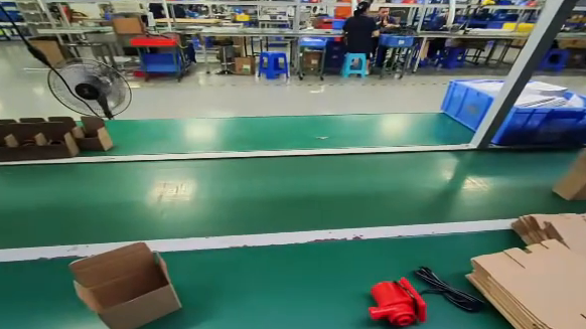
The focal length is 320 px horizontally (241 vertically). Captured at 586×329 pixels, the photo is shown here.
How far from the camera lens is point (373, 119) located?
6436mm

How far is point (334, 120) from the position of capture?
205.75 inches

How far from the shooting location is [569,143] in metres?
1.186

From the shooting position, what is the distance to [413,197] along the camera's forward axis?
942 millimetres

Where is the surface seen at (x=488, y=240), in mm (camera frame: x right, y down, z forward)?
(379, 198, 614)

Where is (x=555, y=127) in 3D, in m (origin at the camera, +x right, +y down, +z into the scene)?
(0.875, -0.159, 1.114)

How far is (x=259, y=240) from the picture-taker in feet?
1.987

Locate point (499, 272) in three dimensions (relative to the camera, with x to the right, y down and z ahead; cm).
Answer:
(30.8, 21.5, 46.6)

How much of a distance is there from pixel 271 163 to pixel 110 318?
682mm

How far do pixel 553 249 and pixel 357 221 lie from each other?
0.494 m

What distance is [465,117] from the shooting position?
1.277 meters

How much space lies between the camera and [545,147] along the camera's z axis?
1187mm

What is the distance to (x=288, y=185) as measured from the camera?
98.2cm

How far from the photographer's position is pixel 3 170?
34.92 inches

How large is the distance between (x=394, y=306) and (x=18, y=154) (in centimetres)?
108.8

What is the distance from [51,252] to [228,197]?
1.705 ft
